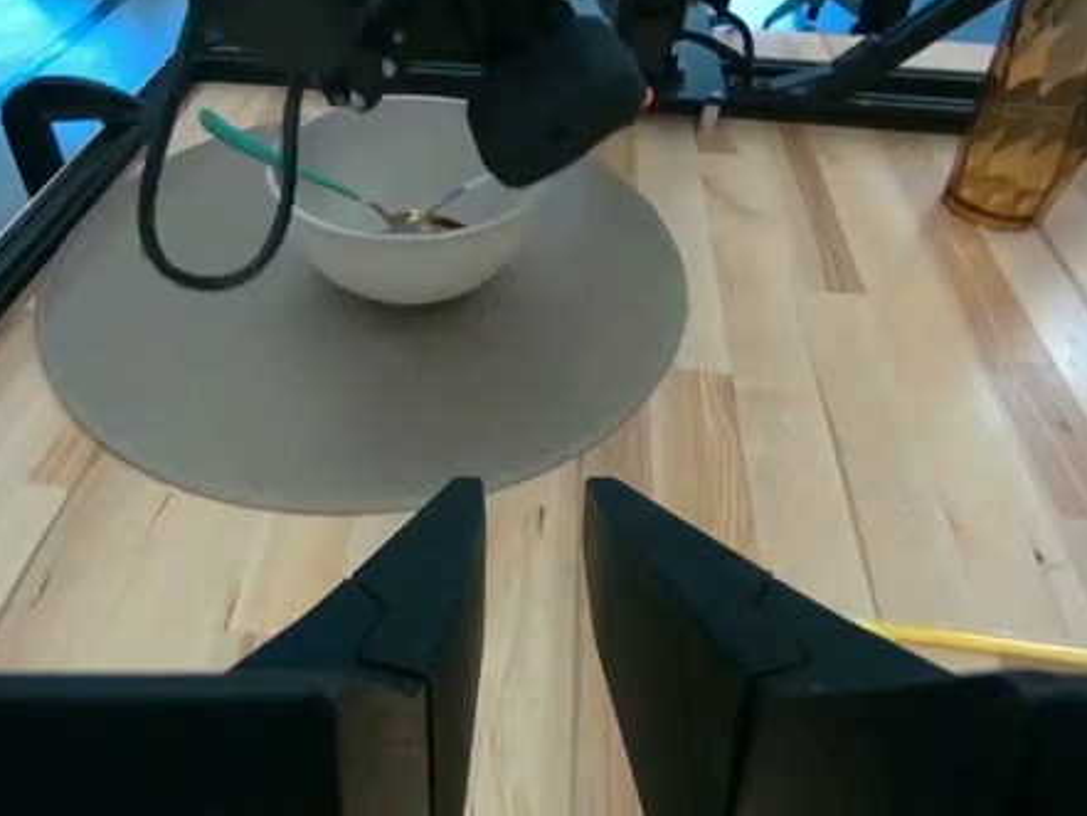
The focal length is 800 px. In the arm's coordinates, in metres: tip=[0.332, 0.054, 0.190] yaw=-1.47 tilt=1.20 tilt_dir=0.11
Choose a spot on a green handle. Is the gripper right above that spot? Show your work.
Green handle: at (252, 151)
Spot straight below the gripper: below the picture
Gap right in the picture: about -0.130 m
Gap up in the picture: about 0.337 m
Picture right, in the arm's axes = (cos(yaw), sin(yaw)) = (cos(-1.47), sin(-1.47)) = (0.101, -0.995)
Picture up, in the arm's axes = (-sin(yaw), cos(yaw)) = (0.995, 0.101)
Move = gap right * picture right + gap up * picture up = -0.130 * (0.101, -0.995) + 0.337 * (0.995, 0.101) = (0.322, 0.163) m
Target = tip + move = (0.332, 0.054) + (0.322, 0.163) = (0.654, 0.217) m
Length of the move = sqrt(0.322^2 + 0.163^2) = 0.361 m
Lined up (within 0.02 m)? 0.361 >= 0.02, so no
